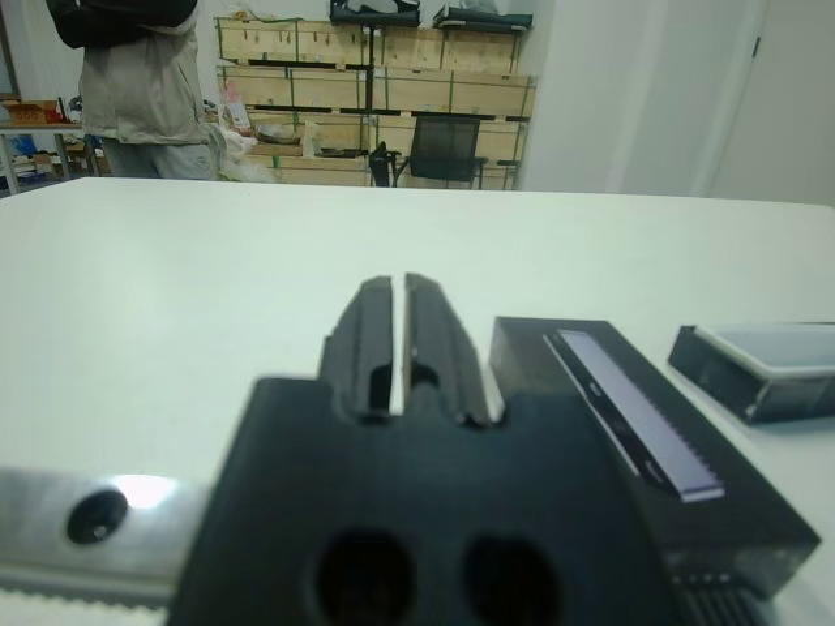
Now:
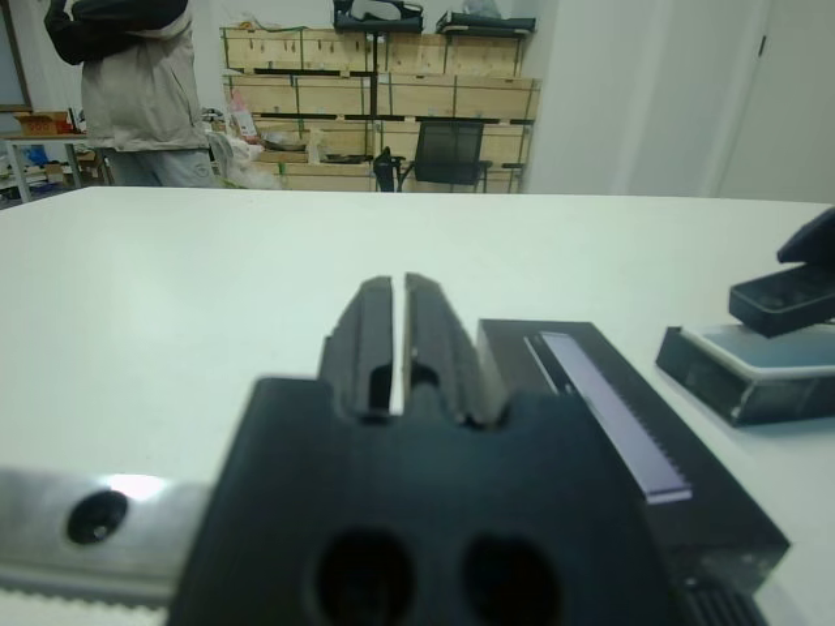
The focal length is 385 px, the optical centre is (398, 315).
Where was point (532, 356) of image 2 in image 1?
[553, 354]
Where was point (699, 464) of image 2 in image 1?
[728, 463]
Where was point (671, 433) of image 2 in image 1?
[697, 432]
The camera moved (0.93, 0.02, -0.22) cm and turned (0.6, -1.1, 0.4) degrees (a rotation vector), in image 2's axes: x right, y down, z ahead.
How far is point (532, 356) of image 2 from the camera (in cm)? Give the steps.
Same point in image 1: (553, 354)
Lens distortion: small
With the camera's turn undone = (553, 354) rotated by (-0.6, 1.1, -0.4) degrees = (562, 357)
Parallax in x = 562 - 532 = 30 px
Pixels from centre = 562 - 398 = 164 px
Depth = (focal length · move right - pixels from centre · move ahead) / parallax = (385 · 0.93 - 164 · (-0.22)) / 30 = (358.05 - (-36.08)) / 30 = 394.13 / 30 = 13.1 cm
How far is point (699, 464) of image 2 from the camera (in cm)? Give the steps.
Same point in image 1: (728, 463)
Lens distortion: small
With the camera's turn undone = (728, 463) rotated by (-0.6, 1.1, -0.4) degrees = (744, 468)
Parallax in x = 744 - 699 = 45 px
Pixels from centre = 744 - 398 = 346 px
Depth = (focal length · move right - pixels from centre · move ahead) / parallax = (385 · 0.93 - 346 · (-0.22)) / 45 = (358.05 - (-76.12)) / 45 = 434.17 / 45 = 9.6 cm
